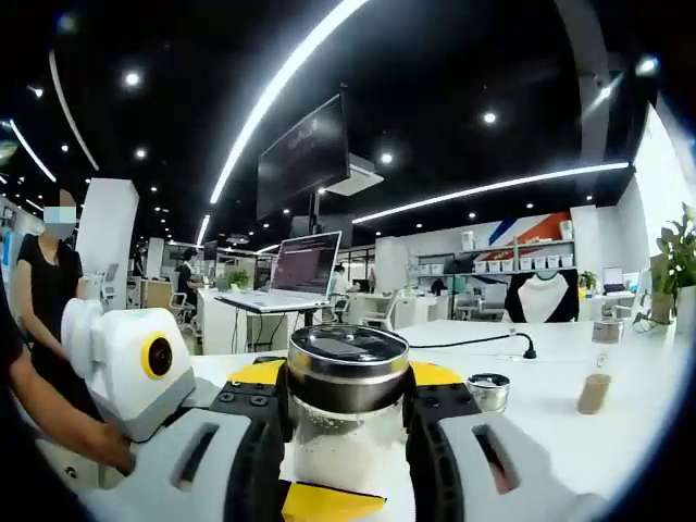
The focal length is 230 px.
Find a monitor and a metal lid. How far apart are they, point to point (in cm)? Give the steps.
Monitor: at (306, 258), depth ~ 85.0 cm
Metal lid: at (339, 353), depth ~ 8.9 cm
Gap in the image plane ~ 15.4 cm
Depth gap = 85.0 - 8.9 = 76.1 cm
Straight-line distance = sqrt(gap in the image plane**2 + depth gap**2) = sqrt(15.4**2 + 76.1**2) = 77.6 cm
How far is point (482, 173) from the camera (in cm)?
330.9
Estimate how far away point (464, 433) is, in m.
0.045
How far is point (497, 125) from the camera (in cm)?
212.8
